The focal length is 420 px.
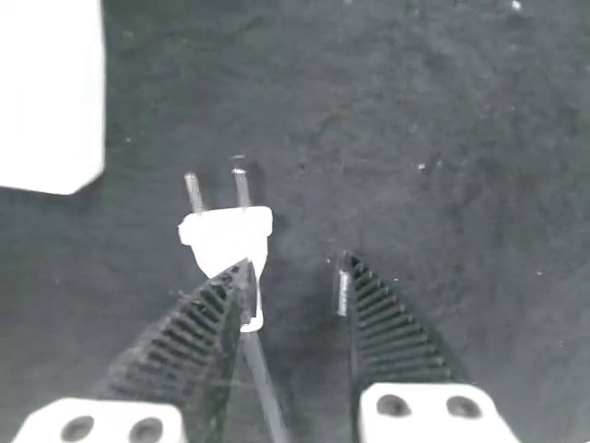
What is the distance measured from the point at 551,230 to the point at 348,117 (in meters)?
0.076

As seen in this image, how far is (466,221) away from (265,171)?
64 millimetres

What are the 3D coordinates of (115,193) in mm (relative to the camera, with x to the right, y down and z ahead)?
(-50, -6, 120)

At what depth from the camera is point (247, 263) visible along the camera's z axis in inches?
4.57

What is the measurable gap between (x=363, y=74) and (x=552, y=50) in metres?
0.051

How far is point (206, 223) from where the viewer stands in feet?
0.404

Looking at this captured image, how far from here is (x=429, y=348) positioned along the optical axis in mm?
90

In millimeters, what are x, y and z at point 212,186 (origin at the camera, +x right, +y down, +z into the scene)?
(-22, -8, 121)

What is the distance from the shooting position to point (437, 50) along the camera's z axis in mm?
110

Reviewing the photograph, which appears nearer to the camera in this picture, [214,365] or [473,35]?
[214,365]

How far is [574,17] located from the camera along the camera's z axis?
0.359ft

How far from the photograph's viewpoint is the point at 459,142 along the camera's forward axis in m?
0.120

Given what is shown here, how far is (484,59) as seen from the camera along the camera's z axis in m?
0.112

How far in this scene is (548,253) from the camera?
0.447ft

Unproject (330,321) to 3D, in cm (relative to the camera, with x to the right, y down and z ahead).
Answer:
(1.4, 3.6, 14.1)

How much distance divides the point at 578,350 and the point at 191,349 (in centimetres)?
14.3

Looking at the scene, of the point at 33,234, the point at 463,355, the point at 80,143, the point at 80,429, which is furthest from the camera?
the point at 463,355

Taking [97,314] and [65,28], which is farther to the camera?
[97,314]

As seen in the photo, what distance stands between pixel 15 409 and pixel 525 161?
0.186 m

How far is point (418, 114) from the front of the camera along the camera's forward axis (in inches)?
4.59

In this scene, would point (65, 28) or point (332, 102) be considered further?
point (332, 102)

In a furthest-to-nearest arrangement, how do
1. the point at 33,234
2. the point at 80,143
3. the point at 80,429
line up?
the point at 33,234, the point at 80,143, the point at 80,429

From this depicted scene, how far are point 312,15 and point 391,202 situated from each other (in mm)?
56
